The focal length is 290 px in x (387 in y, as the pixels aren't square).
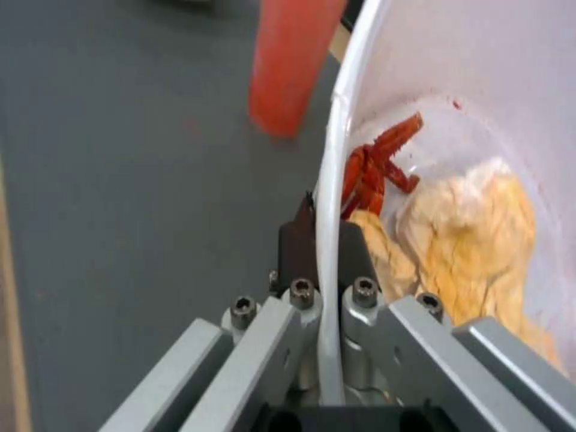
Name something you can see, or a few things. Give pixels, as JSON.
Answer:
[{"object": "scraps", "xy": [468, 240]}]

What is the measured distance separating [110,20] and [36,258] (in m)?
0.240

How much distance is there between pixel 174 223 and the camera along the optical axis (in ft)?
0.668

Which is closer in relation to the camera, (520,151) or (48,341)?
(48,341)

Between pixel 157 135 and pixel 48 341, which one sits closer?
pixel 48 341

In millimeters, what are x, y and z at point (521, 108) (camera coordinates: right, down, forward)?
(143, -50, 177)

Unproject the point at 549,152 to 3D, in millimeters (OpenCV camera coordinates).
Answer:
(161, -30, 178)

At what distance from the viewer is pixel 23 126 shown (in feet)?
0.664

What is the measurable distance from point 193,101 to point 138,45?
3.28 inches

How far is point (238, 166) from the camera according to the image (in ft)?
0.843

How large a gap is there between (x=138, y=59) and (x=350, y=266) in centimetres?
28.6

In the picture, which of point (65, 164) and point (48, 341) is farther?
point (65, 164)

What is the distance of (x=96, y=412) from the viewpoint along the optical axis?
0.134 meters

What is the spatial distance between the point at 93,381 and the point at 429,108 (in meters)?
0.217

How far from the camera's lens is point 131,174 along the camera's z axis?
0.697 ft

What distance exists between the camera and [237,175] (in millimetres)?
251

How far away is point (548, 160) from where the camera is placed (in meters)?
0.179

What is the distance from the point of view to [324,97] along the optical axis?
0.384 meters
